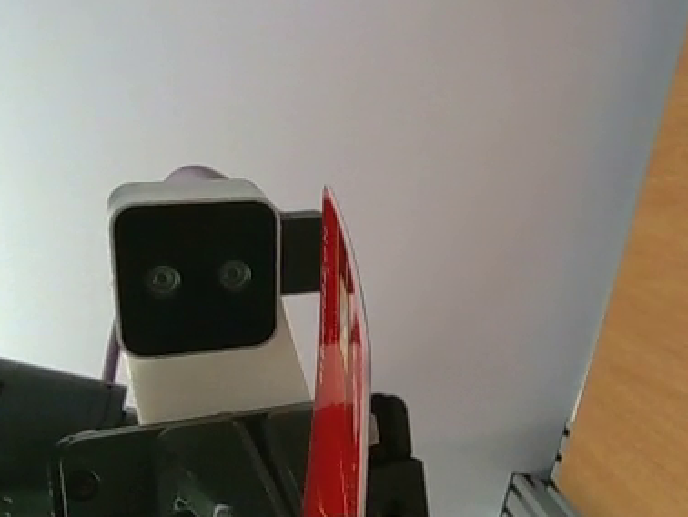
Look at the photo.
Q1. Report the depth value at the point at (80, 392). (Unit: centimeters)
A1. 26.3 centimeters.

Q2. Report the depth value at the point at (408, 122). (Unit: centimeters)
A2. 69.7 centimeters.

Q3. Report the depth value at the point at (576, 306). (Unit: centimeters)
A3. 76.1 centimeters.

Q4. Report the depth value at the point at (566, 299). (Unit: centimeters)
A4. 75.8 centimeters.

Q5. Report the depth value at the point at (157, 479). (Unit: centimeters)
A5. 17.3 centimeters.

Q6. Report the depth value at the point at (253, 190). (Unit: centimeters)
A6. 18.9 centimeters.

